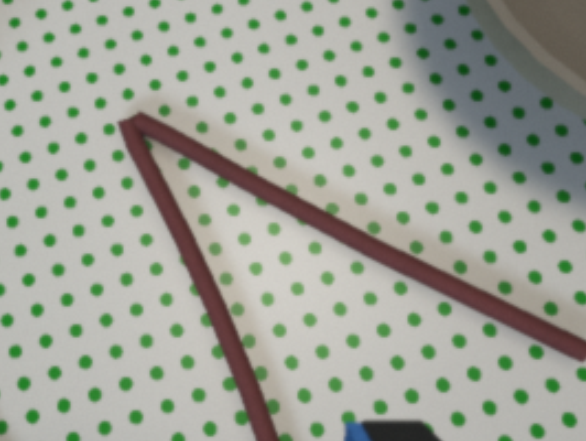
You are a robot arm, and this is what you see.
<question>How much distance separates the camera from point [313, 40]?
A. 140 millimeters B. 377 millimeters C. 230 millimeters</question>
<answer>C</answer>
<question>What's the depth to point [186, 3]?
A. 397 millimeters B. 228 millimeters</question>
<answer>B</answer>
<question>Measure the straight-line distance from point [514, 276] to point [186, 3].
A. 81 millimeters B. 247 millimeters C. 117 millimeters D. 170 millimeters</question>
<answer>C</answer>
<question>distance camera point [216, 67]
A. 225 millimeters B. 123 millimeters</question>
<answer>A</answer>
<question>I'd like the distance from the camera to point [551, 362].
A. 219 millimeters B. 381 millimeters C. 126 millimeters</question>
<answer>A</answer>
<question>Give the depth of point [197, 47] relative to the camera.
A. 225 millimeters B. 114 millimeters</question>
<answer>A</answer>
<question>What's the distance from my viewpoint to point [408, 270]?
A. 214 millimeters B. 120 millimeters</question>
<answer>A</answer>
<question>What depth would a depth sensor at the camera report for point [514, 276]?
A. 725 millimeters B. 402 millimeters C. 222 millimeters D. 1310 millimeters</question>
<answer>C</answer>
